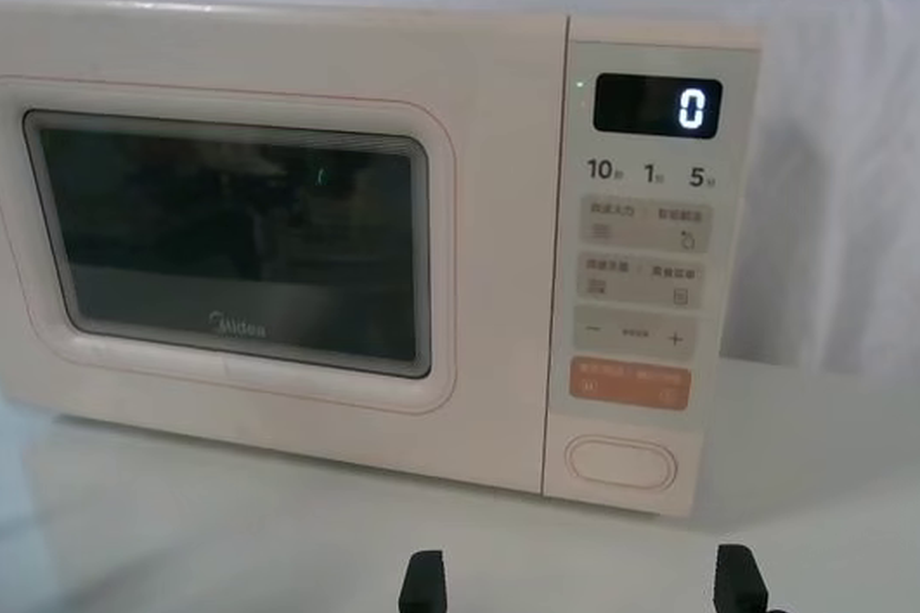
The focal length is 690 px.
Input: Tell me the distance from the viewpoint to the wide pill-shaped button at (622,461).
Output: Around 35.4 cm.
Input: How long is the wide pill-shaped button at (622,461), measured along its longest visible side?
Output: Around 5.8 cm, longest side.
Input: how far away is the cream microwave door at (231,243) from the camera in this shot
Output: 35.8 cm.
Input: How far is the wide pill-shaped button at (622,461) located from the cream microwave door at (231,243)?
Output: 23.5 cm or so.
